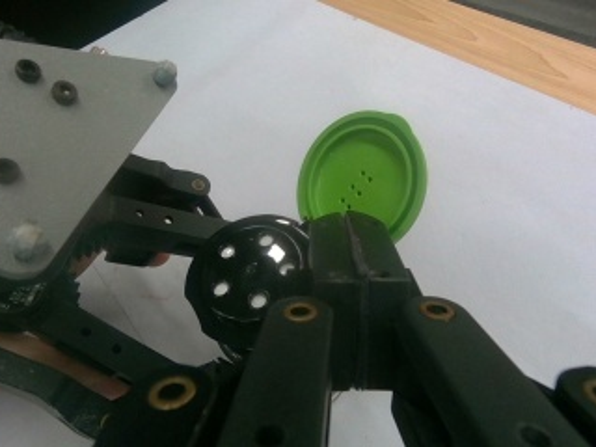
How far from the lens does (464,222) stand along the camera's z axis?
226 mm

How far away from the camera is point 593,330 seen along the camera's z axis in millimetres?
184

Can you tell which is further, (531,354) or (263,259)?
(531,354)

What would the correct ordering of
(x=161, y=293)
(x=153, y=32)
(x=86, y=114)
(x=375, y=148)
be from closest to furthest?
(x=86, y=114), (x=375, y=148), (x=161, y=293), (x=153, y=32)

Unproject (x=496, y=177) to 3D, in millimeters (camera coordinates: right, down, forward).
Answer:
(118, -27, 238)

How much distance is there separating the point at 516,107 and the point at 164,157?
9.75 inches

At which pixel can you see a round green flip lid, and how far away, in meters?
(365, 177), 0.128 meters

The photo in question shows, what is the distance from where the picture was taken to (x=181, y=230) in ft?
0.436

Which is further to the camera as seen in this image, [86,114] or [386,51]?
[386,51]

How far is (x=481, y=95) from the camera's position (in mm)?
276

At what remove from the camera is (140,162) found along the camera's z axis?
0.419 ft

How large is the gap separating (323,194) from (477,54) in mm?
274

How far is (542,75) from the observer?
1.002 ft

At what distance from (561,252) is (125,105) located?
21.9 cm

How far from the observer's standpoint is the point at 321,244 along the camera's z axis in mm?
106

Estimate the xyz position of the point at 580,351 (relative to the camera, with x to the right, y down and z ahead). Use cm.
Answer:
(12.9, 5.8, 18.1)

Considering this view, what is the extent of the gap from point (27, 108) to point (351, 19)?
0.343 meters

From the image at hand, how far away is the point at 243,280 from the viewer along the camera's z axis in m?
0.111
